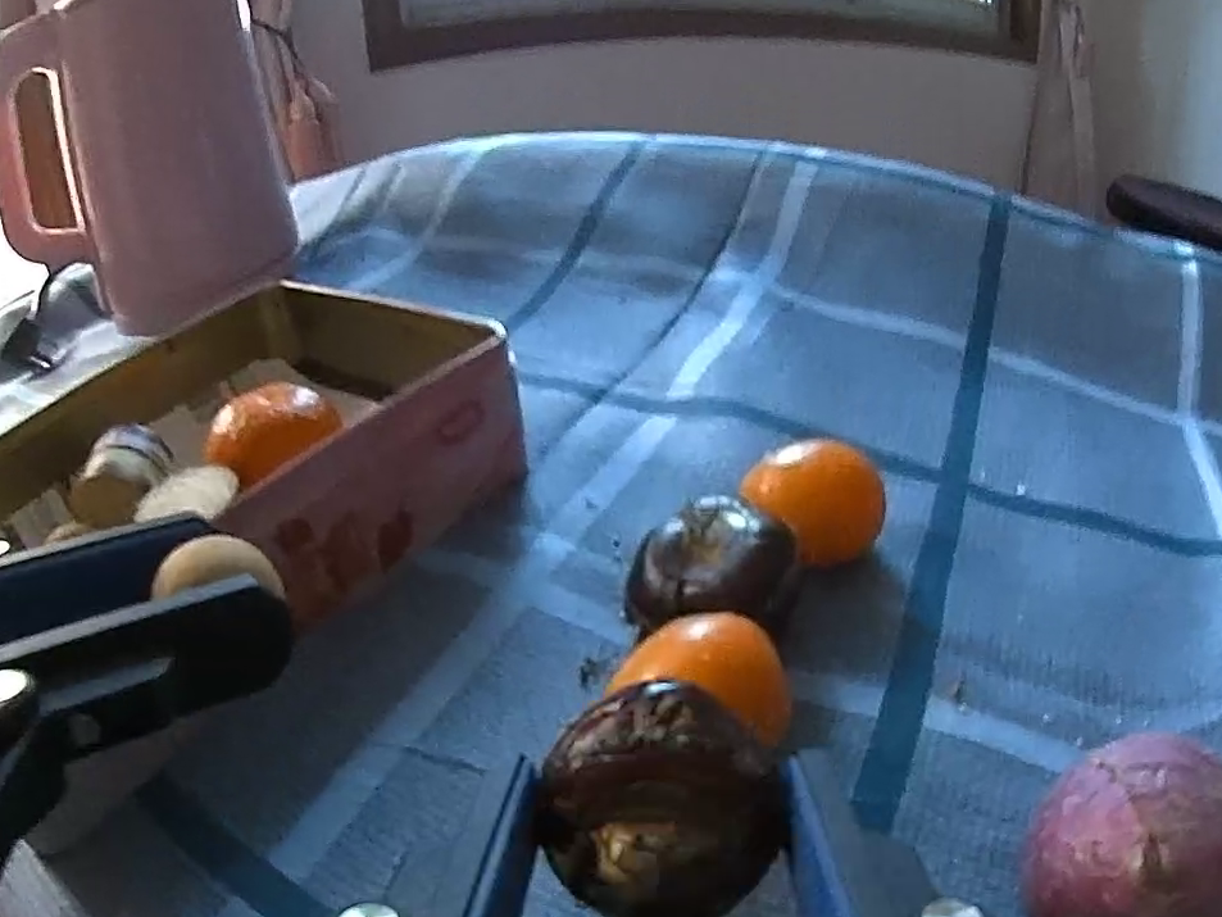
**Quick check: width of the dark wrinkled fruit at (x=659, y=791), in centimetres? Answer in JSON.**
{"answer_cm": 3.7}

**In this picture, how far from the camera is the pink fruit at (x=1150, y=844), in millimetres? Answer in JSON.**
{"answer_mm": 98}

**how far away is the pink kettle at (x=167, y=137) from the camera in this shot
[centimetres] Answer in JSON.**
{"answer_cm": 33.1}

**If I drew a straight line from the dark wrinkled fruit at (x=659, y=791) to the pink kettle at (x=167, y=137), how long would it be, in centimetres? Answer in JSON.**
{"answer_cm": 45.0}

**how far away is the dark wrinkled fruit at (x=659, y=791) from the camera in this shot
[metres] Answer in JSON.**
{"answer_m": 0.108}

